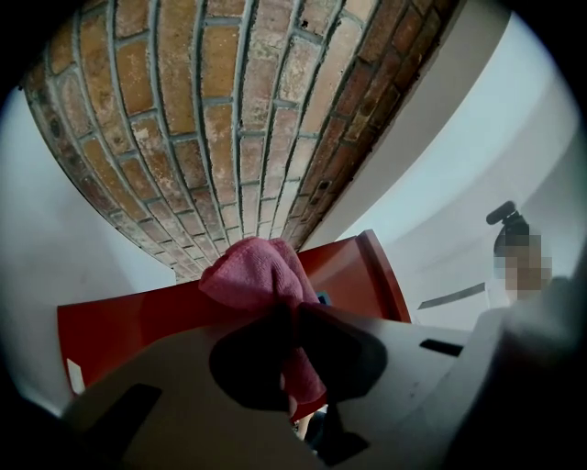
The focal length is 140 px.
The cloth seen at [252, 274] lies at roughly 10 cm from the camera.
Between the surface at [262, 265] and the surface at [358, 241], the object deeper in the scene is the surface at [358, 241].
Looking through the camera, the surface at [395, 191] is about 30 cm away.
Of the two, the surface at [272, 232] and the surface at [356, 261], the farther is the surface at [272, 232].
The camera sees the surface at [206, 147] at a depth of 20 cm.
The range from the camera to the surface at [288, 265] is 12 cm.
